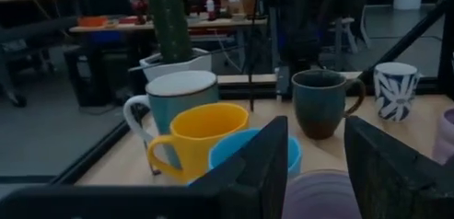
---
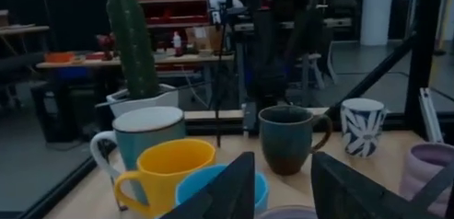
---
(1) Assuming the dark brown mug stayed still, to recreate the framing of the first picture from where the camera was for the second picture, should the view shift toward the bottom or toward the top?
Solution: toward the bottom
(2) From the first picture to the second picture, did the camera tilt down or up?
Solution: up
